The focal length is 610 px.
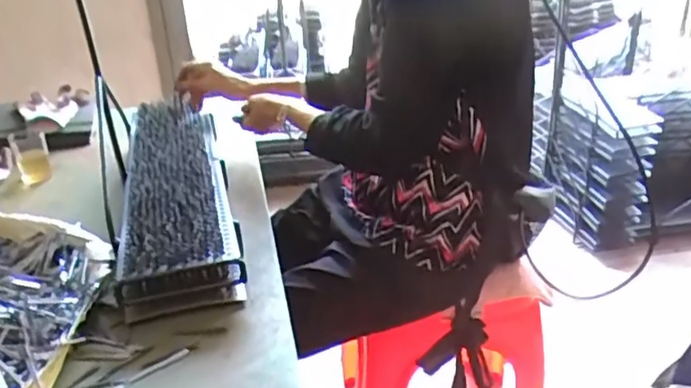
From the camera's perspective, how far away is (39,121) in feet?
4.205

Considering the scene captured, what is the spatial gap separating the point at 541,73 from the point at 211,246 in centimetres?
205.0

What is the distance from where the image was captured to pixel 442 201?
0.864 meters

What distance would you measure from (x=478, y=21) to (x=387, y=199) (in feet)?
1.246

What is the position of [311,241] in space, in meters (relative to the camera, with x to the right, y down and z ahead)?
(-0.059, 0.082, 1.050)

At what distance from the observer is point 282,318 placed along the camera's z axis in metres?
0.743

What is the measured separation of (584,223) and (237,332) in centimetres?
155.8

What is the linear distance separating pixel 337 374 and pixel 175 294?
733 millimetres

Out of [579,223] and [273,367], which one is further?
[579,223]

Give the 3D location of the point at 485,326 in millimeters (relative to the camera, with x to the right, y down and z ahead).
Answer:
(228, 217, 997)

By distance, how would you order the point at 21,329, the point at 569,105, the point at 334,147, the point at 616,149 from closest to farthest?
the point at 21,329 < the point at 334,147 < the point at 616,149 < the point at 569,105

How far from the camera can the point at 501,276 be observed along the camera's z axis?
3.171ft

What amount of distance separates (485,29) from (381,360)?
58.9 cm

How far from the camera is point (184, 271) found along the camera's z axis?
0.728 m

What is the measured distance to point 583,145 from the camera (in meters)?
2.015

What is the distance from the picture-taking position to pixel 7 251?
840mm

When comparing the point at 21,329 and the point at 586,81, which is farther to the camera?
the point at 586,81

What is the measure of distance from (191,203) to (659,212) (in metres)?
1.599

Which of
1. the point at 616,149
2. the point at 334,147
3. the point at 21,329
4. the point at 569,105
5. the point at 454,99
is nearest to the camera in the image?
the point at 21,329

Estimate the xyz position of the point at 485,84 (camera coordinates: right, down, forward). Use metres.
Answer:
(0.197, -0.155, 0.857)

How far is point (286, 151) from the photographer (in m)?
2.396

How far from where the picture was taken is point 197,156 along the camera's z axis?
1.001 meters

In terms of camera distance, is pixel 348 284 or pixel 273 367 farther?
pixel 348 284
